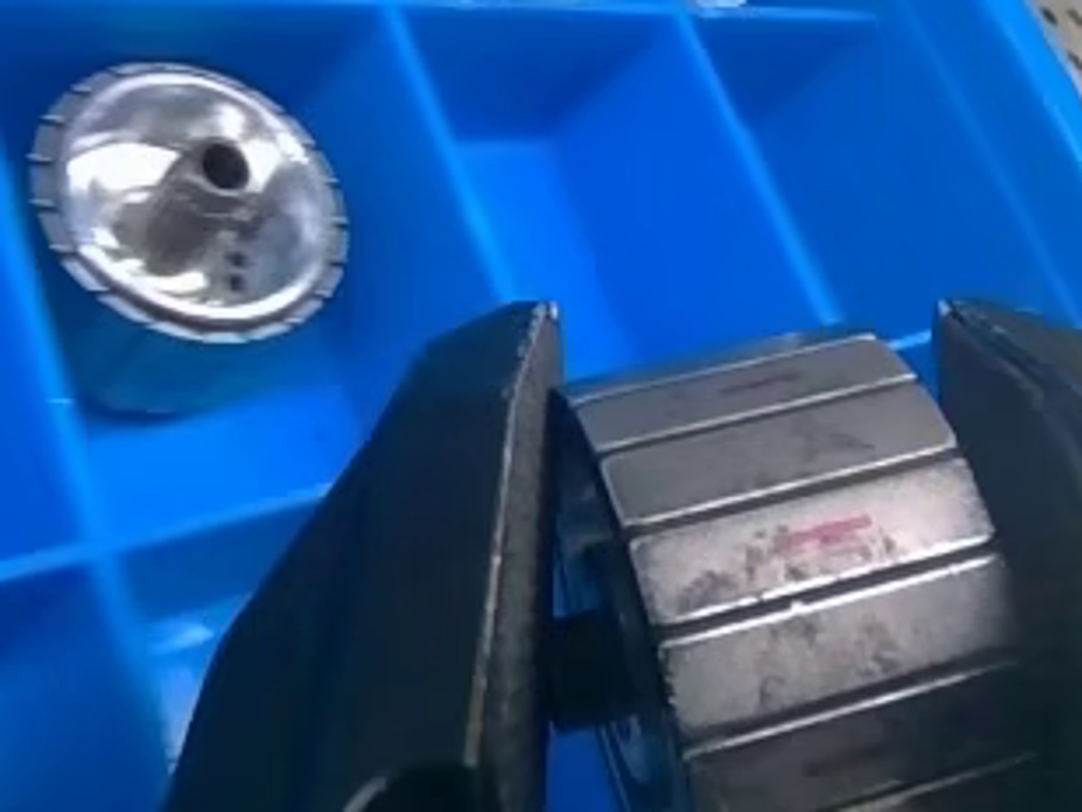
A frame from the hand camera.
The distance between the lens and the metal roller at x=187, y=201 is 14.3 cm.
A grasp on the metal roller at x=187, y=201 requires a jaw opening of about 3.2 cm.
